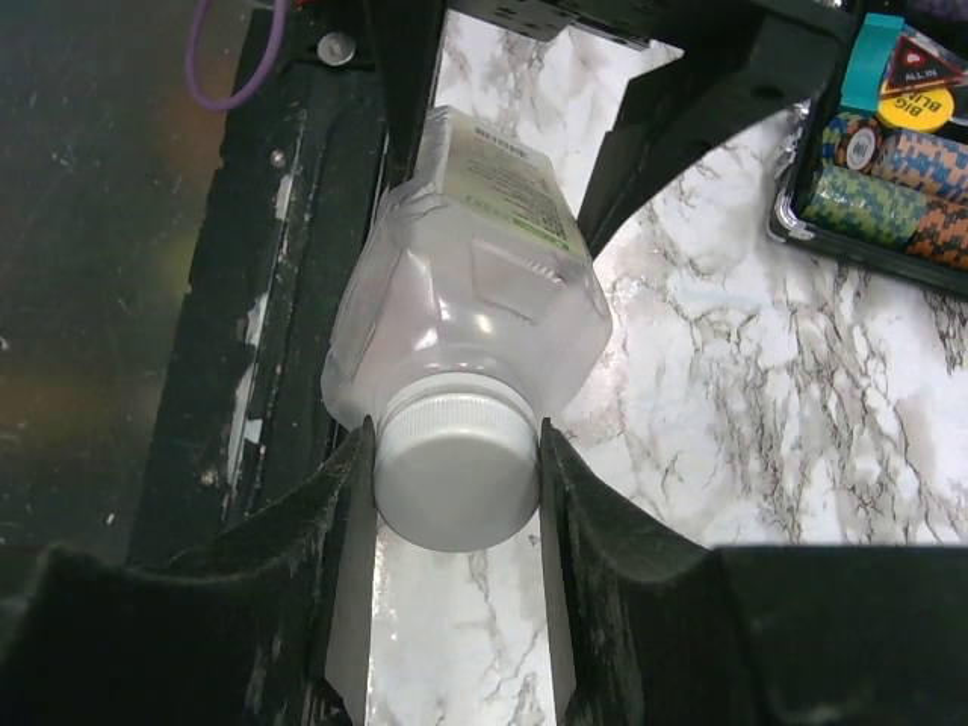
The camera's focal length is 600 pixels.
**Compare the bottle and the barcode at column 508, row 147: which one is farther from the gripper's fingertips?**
the barcode

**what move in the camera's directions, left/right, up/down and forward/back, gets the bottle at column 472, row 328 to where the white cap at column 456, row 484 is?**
left 0.3 cm, down 3.6 cm, back 2.0 cm

